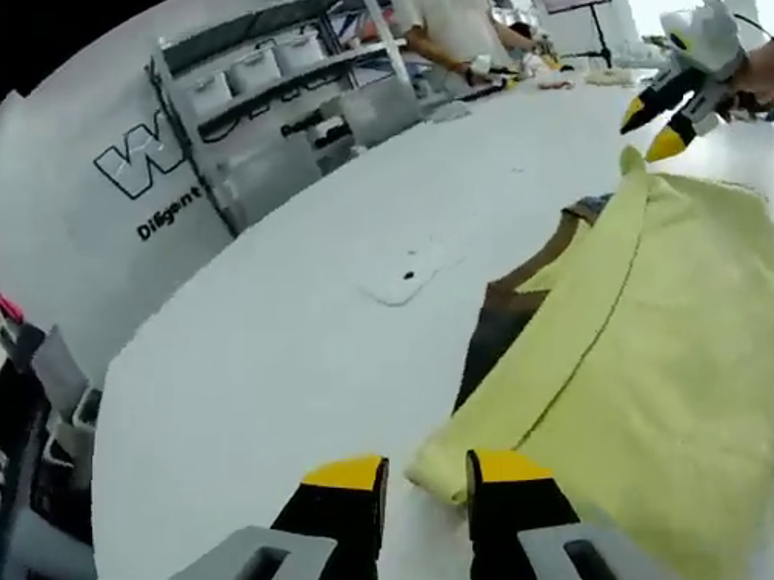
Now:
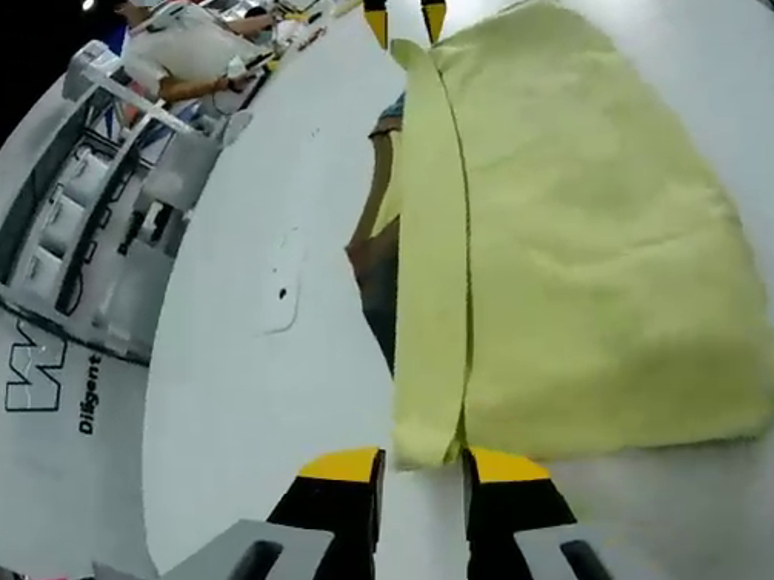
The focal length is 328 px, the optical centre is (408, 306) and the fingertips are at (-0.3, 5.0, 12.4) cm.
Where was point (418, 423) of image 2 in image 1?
[446, 457]
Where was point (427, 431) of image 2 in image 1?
[453, 466]
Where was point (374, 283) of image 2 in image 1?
[494, 327]
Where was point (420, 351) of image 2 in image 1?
[491, 408]
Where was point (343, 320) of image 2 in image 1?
[447, 335]
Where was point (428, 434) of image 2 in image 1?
[453, 469]
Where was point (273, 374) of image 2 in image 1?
[352, 329]
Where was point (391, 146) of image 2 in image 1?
[574, 231]
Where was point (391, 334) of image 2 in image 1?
[479, 377]
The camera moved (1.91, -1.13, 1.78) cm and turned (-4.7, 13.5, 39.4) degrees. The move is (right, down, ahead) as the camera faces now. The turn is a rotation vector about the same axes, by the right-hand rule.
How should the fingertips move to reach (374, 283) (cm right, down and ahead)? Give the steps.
Same point in image 1: (494, 327)
Lens distortion: small
With the camera's turn undone = (494, 327) rotated by (4.7, -13.5, -39.4) degrees = (406, 269)
Shift in x = 406 - 374 = 32 px
Pixels from centre = 406 - 408 = -2 px
Depth = (focal length * move right - pixels from centre * move ahead) / shift = (328 * 1.91 - (-2) * 1.78) / 32 = (626.48 - (-3.56)) / 32 = 630.04 / 32 = 19.7 cm
Right of the camera = (x - centre x) * depth / focal length = (374 - 408) * 19.7 / 328 = -2.0 cm
Down from the camera = (y - centre y) * depth / focal length = (283 - 306) * 19.7 / 328 = -1.4 cm
Offset = (right, down, depth) - fingertips = (-2.0, -1.4, 19.7) - (-0.3, 5.0, 12.4) = (-1.7, -6.4, 7.3) cm
Between the fingers? no
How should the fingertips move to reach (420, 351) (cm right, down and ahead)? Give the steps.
Same point in image 1: (491, 408)
Lens distortion: too large to triangulate
Estimated depth ≈ 15.4 cm
Right of the camera = (x - centre x) * depth / focal length = (420 - 408) * 15.4 / 328 = 0.6 cm
Down from the camera = (y - centre y) * depth / focal length = (351 - 306) * 15.4 / 328 = 2.1 cm
Offset = (right, down, depth) - fingertips = (0.6, 2.1, 15.4) - (-0.3, 5.0, 12.4) = (0.9, -2.9, 3.0) cm
Between the fingers? no
